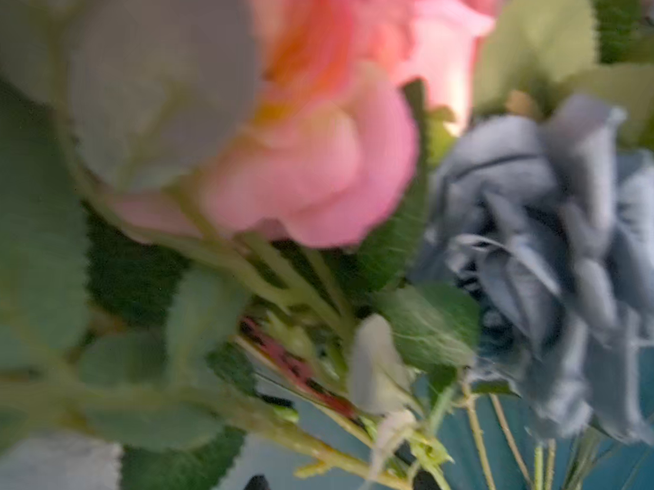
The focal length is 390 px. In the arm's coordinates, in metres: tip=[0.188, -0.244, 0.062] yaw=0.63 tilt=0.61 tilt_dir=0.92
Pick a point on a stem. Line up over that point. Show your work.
Stem: at (472, 411)
Going straight down, the gripper lands at: (259, 374)
Offset right in the picture ≈ 0.114 m
Offset up in the picture ≈ -0.059 m
Picture right, in the arm's axes = (cos(yaw), sin(yaw)) = (cos(0.63), sin(0.63)) = (0.808, 0.589)
Picture up, in the arm's axes = (-sin(yaw), cos(yaw)) = (-0.589, 0.808)
Move = offset right · picture right + offset up · picture up = 0.114 · (0.808, 0.589) + (-0.059) · (-0.589, 0.808) = (0.127, 0.019) m
Target = tip + move = (0.188, -0.244) + (0.127, 0.019) = (0.315, -0.225) m
Length of the move = √(0.127² + 0.019²) = 0.128 m
Lined up before the move (within 0.02 m)? 0.128 ≥ 0.02, so no
